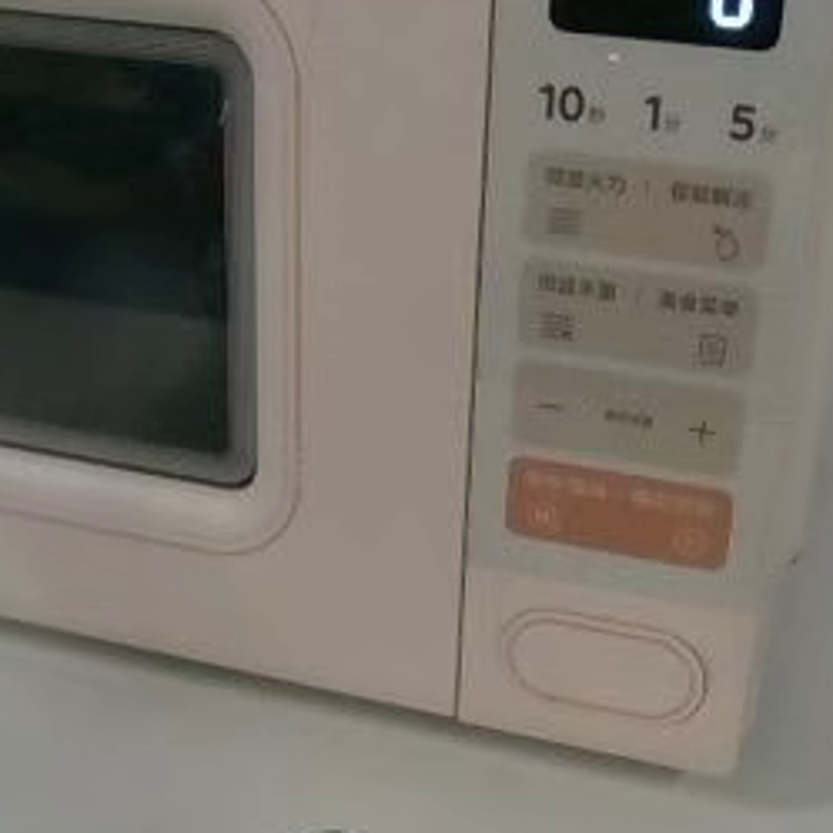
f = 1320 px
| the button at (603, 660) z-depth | 0.357 meters |
